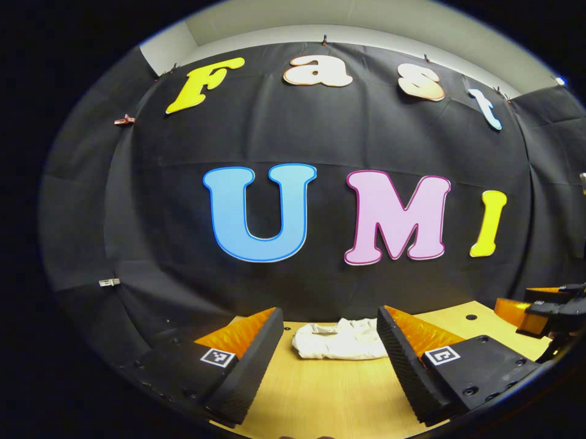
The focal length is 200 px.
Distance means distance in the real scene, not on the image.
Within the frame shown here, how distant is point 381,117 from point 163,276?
39.59 inches

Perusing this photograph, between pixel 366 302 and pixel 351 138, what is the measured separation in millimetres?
600

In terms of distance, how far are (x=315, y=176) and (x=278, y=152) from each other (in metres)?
0.134

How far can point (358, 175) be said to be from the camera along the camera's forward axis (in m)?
0.502

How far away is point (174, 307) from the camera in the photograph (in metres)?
0.618

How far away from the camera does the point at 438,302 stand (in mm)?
520

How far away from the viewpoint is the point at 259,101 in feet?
1.688

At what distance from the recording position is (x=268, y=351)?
3.73 inches

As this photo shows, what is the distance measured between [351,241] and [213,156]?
51.4 cm

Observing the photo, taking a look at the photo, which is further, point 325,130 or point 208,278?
point 208,278

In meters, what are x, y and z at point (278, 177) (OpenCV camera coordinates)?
(-0.042, -0.133, 0.532)

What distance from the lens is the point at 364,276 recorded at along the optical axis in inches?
21.81

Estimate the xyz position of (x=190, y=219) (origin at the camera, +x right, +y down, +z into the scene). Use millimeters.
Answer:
(-350, -4, 596)

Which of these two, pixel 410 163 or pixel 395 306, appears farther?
pixel 395 306

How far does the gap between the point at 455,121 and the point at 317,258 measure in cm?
72.0

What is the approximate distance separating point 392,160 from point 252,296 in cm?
67.3

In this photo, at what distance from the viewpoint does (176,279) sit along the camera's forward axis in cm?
64.1

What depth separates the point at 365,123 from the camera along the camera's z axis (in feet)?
1.579

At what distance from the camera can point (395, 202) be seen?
19.40 inches

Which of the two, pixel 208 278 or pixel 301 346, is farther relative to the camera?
pixel 208 278

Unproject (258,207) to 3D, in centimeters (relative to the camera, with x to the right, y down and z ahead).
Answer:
(-10.0, -4.1, 55.6)
